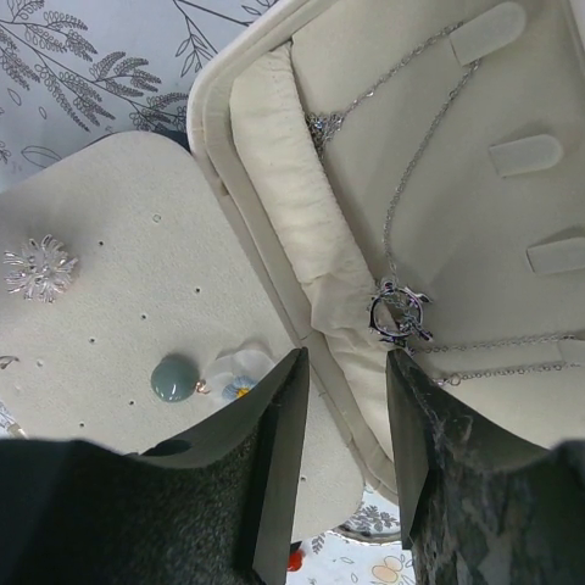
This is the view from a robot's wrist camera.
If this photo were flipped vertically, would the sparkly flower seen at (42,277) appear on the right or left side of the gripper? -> Left.
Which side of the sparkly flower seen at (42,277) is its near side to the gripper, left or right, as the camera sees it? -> Right.
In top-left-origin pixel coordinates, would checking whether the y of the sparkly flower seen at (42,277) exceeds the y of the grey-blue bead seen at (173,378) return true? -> No.
